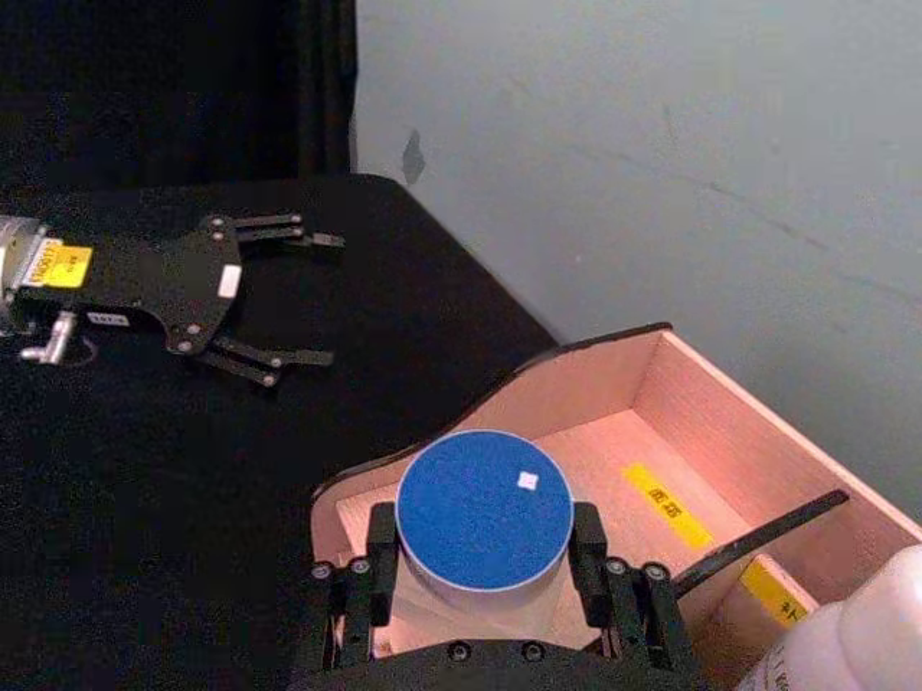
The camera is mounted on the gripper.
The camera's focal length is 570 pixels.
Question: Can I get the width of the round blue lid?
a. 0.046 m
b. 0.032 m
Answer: a

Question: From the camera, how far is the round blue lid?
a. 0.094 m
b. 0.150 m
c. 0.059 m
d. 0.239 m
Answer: b

